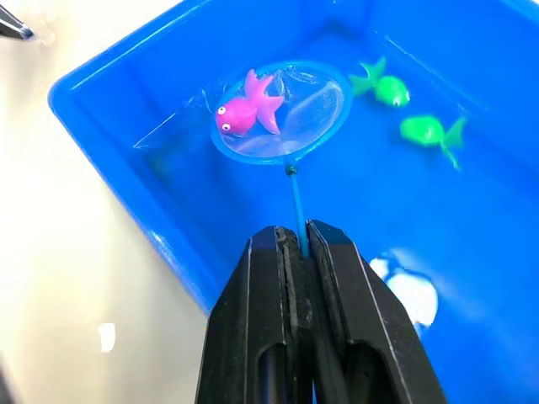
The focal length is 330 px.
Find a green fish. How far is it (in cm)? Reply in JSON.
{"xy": [424, 130], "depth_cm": 20.1}
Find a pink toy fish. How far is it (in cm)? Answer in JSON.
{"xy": [237, 117], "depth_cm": 17.2}
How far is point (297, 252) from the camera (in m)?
0.078
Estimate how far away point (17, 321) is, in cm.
19.9
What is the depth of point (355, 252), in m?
0.071
